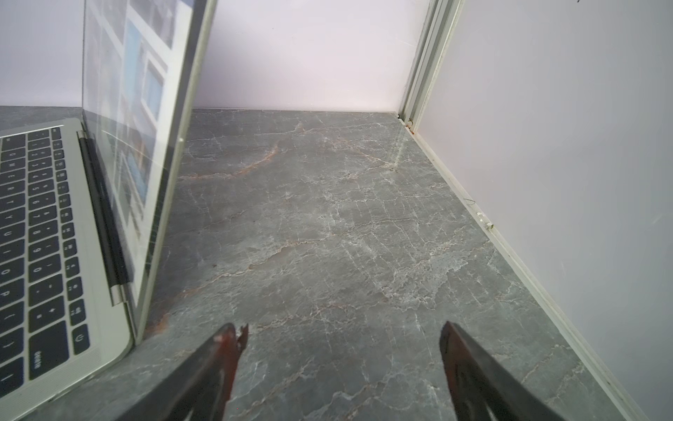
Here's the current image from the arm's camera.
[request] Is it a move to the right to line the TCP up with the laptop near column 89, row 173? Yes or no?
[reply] No
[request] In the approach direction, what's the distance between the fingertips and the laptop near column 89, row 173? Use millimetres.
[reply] Approx. 153 mm
